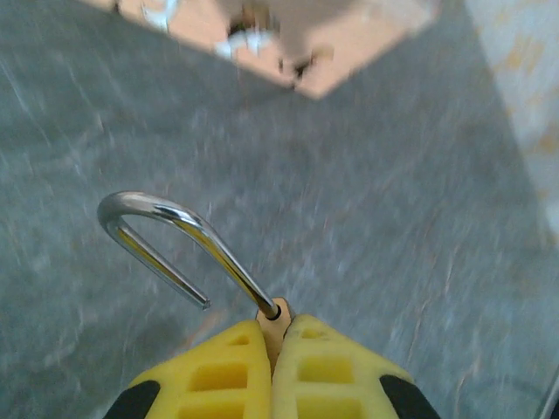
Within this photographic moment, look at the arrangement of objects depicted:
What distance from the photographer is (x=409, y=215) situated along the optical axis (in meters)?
0.264

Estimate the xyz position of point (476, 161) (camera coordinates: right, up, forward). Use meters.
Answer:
(0.224, 0.055, 0.379)

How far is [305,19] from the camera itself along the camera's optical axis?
16.8cm

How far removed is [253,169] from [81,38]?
95 millimetres

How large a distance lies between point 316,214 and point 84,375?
13.6cm

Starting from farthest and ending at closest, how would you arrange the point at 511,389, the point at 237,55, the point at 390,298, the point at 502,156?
the point at 502,156 → the point at 511,389 → the point at 390,298 → the point at 237,55

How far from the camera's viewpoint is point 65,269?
0.119 m

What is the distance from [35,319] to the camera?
11.0cm

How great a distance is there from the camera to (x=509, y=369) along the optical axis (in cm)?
29.8

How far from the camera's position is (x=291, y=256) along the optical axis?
182 mm

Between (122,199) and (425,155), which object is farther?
(425,155)

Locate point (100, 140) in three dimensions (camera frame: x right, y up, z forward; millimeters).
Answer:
(-71, 28, 138)

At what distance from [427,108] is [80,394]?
34.8 centimetres

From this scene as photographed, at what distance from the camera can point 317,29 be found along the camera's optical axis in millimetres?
174

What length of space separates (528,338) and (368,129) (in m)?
0.275

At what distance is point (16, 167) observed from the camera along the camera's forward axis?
0.118 m

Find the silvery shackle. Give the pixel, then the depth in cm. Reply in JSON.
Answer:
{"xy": [148, 202], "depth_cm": 6.5}

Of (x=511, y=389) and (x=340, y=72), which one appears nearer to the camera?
(x=340, y=72)
